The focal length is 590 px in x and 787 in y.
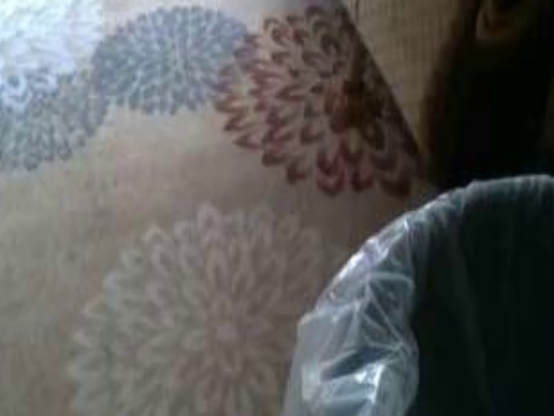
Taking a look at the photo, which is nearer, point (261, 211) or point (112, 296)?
point (112, 296)

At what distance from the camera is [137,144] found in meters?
1.202

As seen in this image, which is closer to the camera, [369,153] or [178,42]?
[369,153]

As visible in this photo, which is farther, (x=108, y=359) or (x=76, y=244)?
(x=76, y=244)

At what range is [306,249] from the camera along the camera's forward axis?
40.19 inches

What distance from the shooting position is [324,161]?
117.1cm

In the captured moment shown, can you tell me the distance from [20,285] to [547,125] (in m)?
0.950

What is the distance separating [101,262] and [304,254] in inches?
13.65

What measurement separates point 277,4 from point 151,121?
19.04 inches

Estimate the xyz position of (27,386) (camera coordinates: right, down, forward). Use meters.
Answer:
(-0.363, 0.195, 0.855)

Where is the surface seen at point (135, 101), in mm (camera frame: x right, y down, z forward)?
(-308, -172, 1298)

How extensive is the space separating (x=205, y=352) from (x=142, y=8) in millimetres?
896

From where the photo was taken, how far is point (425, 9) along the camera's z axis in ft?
3.337

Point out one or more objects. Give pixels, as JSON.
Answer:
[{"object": "clear bag liner", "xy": [342, 348]}]

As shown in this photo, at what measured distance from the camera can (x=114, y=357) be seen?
2.901 ft

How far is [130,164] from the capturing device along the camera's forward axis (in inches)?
45.84

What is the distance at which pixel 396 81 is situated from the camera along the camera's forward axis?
1.132 meters

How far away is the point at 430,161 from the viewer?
1075mm
